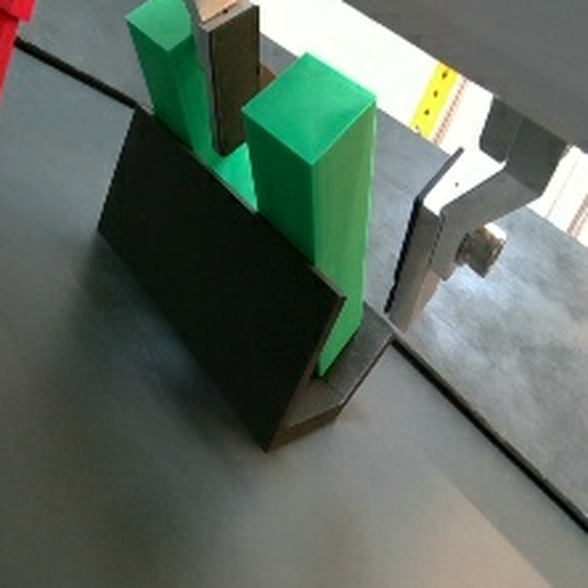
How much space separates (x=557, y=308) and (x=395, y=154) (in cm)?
20.1

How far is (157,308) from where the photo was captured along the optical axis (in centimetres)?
17.3

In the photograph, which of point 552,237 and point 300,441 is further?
point 552,237

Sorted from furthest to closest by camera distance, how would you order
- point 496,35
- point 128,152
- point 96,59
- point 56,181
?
point 96,59 > point 56,181 > point 128,152 > point 496,35

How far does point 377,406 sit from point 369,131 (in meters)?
0.138

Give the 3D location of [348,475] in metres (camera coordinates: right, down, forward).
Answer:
(0.021, 0.054, 0.163)

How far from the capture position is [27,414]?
98 millimetres

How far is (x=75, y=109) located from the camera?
1.097ft

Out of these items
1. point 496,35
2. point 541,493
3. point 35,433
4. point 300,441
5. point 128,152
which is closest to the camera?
point 496,35

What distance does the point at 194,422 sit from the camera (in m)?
0.133

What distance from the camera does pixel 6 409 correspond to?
0.096 metres

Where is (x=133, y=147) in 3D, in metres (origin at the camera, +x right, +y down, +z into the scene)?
(-0.072, -0.049, 0.184)

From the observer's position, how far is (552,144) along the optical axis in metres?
0.077

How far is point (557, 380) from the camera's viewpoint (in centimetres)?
33.7

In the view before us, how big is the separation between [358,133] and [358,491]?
0.099 m

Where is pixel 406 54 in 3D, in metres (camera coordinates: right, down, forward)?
(0.154, -0.246, 0.565)

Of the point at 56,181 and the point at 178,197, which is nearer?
the point at 178,197

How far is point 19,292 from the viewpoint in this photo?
5.09 inches

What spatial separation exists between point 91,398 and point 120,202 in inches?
3.68

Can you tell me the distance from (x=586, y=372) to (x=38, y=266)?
387mm

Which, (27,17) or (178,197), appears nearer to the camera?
(178,197)

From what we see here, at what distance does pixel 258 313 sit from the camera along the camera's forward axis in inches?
5.83

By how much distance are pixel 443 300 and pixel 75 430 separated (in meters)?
0.332
